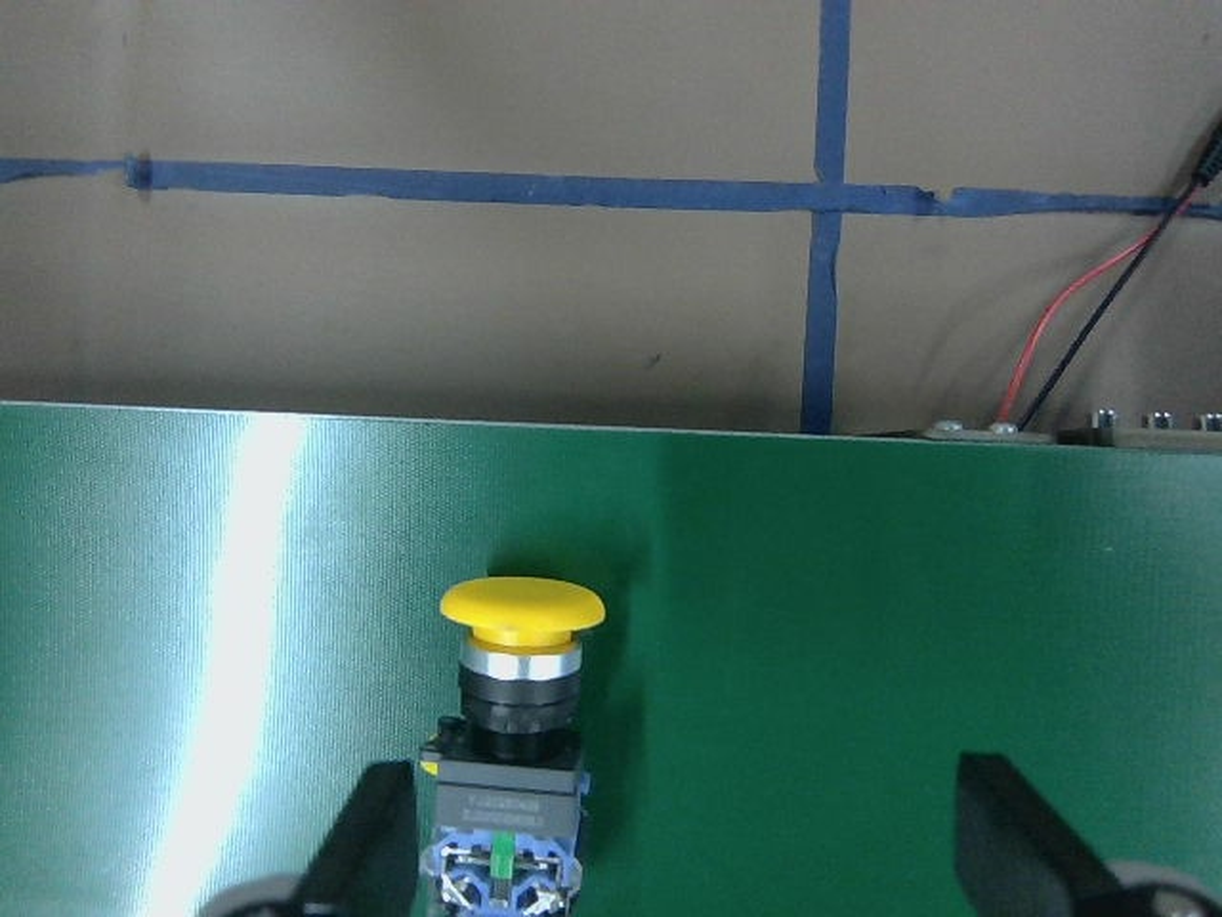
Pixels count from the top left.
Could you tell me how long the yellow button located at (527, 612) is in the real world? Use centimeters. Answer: 3.8 centimetres
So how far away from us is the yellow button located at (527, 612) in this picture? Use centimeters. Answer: 20.6 centimetres
